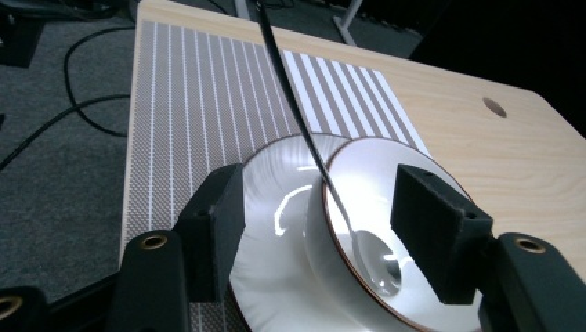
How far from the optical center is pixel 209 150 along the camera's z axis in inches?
9.13

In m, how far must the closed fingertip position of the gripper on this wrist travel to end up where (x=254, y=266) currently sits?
0.086

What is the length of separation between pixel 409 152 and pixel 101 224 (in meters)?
0.846

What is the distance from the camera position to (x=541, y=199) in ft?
1.258

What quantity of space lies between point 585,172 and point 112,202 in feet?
3.443

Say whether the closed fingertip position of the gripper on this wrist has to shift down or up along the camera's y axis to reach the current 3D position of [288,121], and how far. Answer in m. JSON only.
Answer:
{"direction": "up", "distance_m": 0.051}

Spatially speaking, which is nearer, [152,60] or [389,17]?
[152,60]

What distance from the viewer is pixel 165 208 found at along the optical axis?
0.192m

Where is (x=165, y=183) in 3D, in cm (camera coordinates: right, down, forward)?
(-8.6, 1.1, 20.2)

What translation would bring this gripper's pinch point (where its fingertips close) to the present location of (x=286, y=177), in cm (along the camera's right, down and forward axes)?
(-1.4, 0.1, 10.1)

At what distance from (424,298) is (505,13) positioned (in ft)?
5.668

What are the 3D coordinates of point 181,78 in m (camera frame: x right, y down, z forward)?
(-0.100, -0.079, 0.268)

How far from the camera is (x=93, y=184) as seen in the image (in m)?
0.843

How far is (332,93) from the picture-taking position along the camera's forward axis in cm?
34.5

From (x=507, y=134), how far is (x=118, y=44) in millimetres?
1357

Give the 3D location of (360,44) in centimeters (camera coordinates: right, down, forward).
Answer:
(46.6, -84.6, 208.6)

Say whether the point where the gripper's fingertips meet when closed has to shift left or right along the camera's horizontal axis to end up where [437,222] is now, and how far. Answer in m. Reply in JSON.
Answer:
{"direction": "right", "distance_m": 0.029}

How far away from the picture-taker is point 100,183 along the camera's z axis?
852 mm

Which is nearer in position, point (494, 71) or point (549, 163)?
point (549, 163)

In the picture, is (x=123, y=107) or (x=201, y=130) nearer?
(x=201, y=130)

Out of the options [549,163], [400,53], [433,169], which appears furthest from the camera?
[400,53]

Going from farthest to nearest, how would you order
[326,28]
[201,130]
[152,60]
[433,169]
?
[326,28]
[152,60]
[201,130]
[433,169]

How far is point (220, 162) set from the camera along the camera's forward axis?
22.9cm

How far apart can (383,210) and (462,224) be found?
5.33 inches

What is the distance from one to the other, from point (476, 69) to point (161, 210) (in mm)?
1916

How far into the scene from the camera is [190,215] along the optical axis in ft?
0.229

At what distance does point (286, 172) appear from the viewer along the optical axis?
21.5 cm
